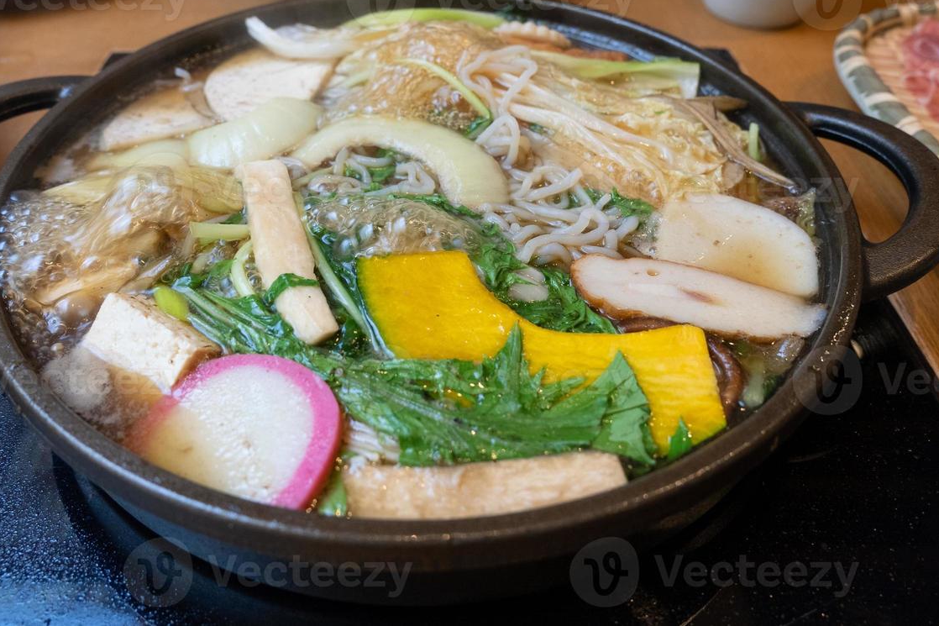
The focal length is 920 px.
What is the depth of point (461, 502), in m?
0.218
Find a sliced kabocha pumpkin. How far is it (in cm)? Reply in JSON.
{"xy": [484, 323], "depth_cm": 25.8}
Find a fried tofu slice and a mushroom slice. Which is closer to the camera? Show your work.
Fried tofu slice: pixel (478, 486), depth ≈ 22.2 cm
Mushroom slice: pixel (692, 297), depth ≈ 27.2 cm
Comparison: 22.2 < 27.2
Answer: fried tofu slice
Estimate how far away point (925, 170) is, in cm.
29.1
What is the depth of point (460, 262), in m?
0.274
